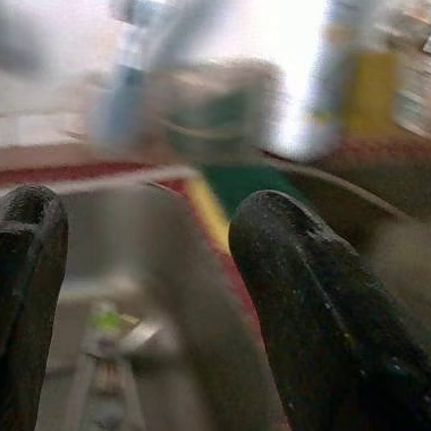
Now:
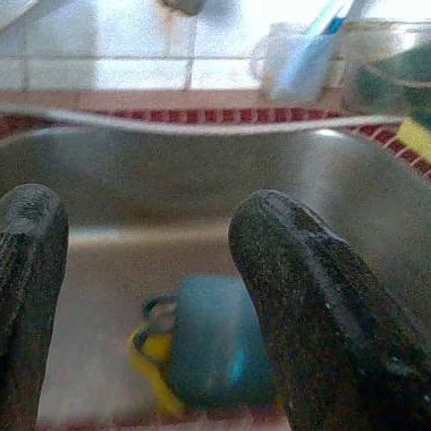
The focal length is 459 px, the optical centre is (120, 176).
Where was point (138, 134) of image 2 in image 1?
out of view
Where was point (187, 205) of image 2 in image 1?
hidden
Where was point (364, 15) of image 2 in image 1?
[186, 59]
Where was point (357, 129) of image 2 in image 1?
[164, 182]
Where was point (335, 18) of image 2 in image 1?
[132, 70]
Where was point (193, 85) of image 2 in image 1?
[18, 142]
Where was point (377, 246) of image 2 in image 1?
[185, 309]
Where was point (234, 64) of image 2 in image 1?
[57, 117]
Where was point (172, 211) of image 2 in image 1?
out of view
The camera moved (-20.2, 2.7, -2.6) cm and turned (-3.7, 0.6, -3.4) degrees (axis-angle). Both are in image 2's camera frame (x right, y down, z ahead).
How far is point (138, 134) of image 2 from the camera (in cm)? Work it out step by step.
Same point in image 1: out of view, so can't triangulate
Depth ~ 46.5 cm
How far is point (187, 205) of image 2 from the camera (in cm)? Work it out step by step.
Same point in image 1: hidden, so can't triangulate
Depth ~ 51.9 cm
